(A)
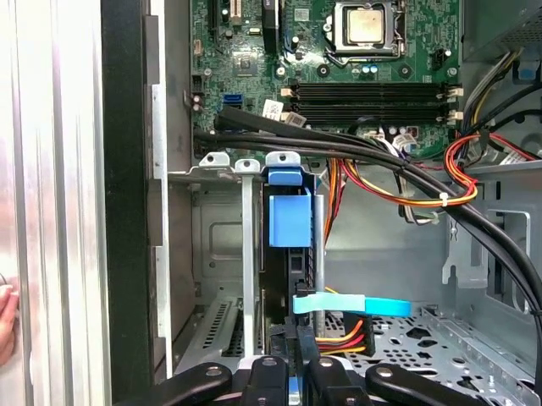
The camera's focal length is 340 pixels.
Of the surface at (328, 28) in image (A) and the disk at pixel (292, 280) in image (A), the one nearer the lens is the disk at pixel (292, 280) in image (A).
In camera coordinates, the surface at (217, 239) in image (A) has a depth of thirteen inches.
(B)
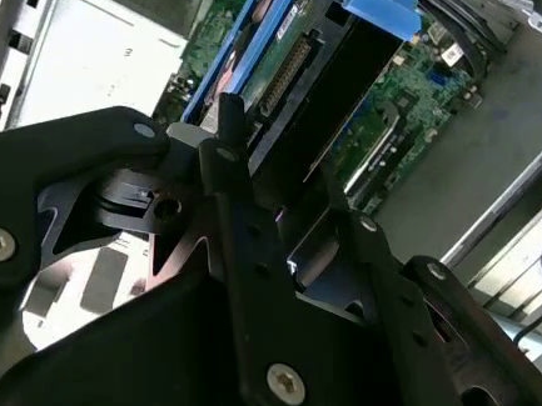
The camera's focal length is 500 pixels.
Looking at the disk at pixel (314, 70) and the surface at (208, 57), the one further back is the surface at (208, 57).
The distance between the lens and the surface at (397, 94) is eighteen inches.
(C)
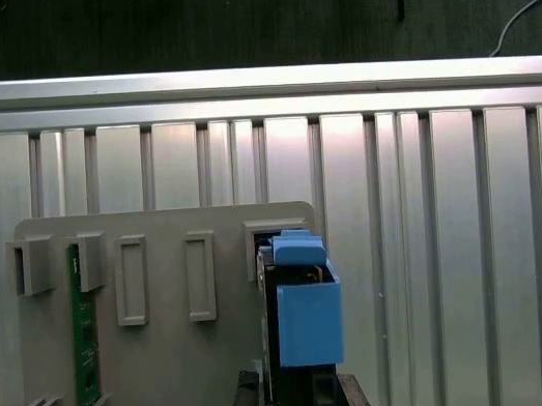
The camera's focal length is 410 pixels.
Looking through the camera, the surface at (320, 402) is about five inches away.
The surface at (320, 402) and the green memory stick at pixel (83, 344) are eight inches apart.
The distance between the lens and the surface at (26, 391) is eleven inches.
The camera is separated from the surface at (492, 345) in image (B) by four inches.
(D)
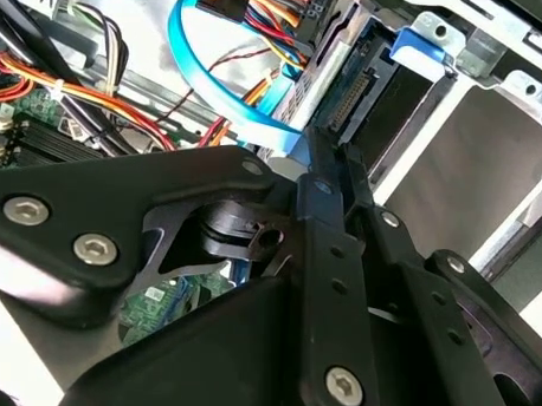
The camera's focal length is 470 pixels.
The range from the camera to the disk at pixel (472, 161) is nine inches.
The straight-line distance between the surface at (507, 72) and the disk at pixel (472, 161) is four inches.
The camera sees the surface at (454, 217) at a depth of nine inches.
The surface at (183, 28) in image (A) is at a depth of eleven inches.
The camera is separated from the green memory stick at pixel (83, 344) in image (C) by ten inches.
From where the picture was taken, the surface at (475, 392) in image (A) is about eight inches away.
